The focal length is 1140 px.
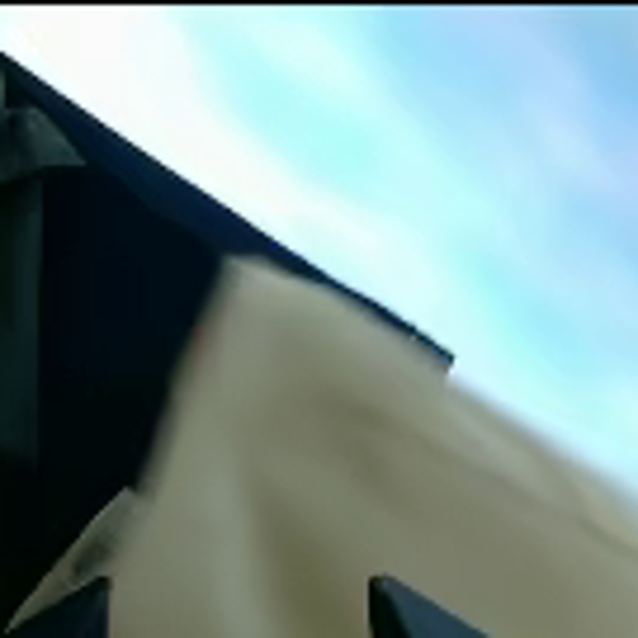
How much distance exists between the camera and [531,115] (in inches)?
13.95

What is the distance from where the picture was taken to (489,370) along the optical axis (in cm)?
33.6

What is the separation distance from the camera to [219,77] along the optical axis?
329 mm

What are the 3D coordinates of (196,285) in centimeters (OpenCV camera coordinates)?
(-3.4, -0.9, 31.9)

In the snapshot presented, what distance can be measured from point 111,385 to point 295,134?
0.09 m

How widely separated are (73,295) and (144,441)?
45mm

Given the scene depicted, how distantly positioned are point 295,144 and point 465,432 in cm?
9.6

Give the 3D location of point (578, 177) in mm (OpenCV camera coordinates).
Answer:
(78, -43, 356)

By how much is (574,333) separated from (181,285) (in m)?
0.12

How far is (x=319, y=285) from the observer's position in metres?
0.33

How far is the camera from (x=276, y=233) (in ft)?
1.07

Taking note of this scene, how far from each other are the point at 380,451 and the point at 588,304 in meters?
0.08

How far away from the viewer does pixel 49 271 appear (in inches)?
12.08

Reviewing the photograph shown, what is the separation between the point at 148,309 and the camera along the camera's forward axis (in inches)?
12.37

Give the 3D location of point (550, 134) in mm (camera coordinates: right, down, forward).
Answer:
(69, -55, 355)

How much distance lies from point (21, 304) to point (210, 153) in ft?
0.23

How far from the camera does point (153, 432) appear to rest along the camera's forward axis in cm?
31.0

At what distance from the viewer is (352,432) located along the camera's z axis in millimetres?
319
